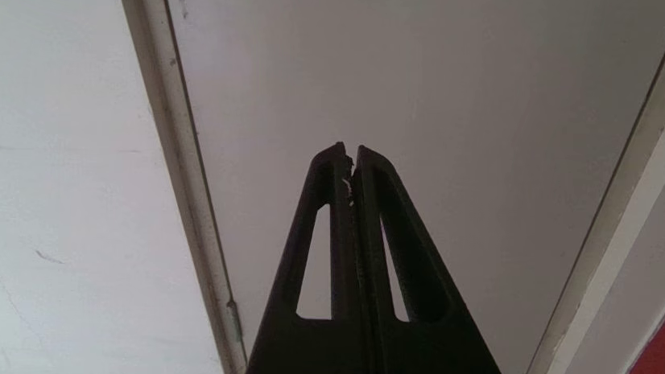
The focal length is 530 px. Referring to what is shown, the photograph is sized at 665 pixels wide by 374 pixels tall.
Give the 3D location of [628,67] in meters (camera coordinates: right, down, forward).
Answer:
(0.304, -0.123, 0.553)

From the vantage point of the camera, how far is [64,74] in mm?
553

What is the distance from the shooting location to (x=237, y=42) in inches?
21.85

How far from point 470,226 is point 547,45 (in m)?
0.261

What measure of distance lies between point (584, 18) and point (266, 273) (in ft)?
1.745

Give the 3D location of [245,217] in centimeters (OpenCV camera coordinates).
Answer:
(-12.2, 4.2, 72.5)

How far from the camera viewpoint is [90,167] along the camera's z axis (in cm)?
63.9

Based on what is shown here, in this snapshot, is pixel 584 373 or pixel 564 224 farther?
pixel 584 373

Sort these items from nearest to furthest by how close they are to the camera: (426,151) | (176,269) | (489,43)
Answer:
(489,43), (426,151), (176,269)

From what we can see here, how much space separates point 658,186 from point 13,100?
2.439ft

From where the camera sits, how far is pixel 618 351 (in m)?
0.812

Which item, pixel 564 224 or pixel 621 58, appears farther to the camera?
pixel 564 224

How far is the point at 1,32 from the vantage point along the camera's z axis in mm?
524

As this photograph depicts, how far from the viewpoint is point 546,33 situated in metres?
0.532

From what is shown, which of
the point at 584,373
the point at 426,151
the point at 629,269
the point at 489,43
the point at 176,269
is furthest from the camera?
the point at 584,373

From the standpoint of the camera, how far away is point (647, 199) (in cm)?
63.0

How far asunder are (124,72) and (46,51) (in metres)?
0.084

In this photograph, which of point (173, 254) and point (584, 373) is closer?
point (173, 254)

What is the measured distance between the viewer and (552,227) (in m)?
0.704

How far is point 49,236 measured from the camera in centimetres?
72.8

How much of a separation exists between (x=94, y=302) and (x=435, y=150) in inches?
23.26

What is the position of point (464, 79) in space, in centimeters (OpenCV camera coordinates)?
(14.1, -11.6, 57.0)

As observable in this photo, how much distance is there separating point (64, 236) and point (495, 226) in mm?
597
